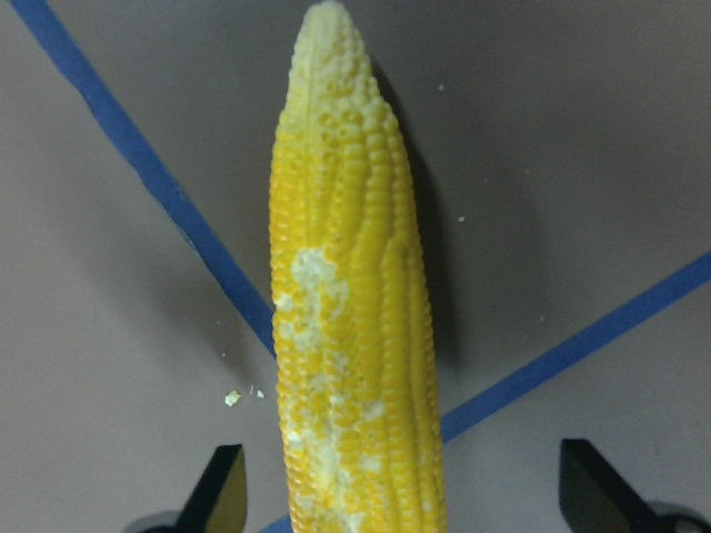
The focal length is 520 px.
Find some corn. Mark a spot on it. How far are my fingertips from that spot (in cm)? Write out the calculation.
Where the fingertips would meet: pixel (398, 453), depth ≈ 16.0 cm
Corn: pixel (357, 389), depth ≈ 14.4 cm
Ahead = object depth − fingertip depth = 14.4 − 16.0 = -1.6 cm
Right of the fingertips ≈ -1.3 cm
Down from the fingertips ≈ -2.4 cm
Total distance = √(ahead² + right² + down²) = √((-1.6)² + (-1.3)² + (-2.4)²) = 3.2 cm
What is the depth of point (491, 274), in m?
0.185
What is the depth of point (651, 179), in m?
0.178
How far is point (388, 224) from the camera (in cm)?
14.1
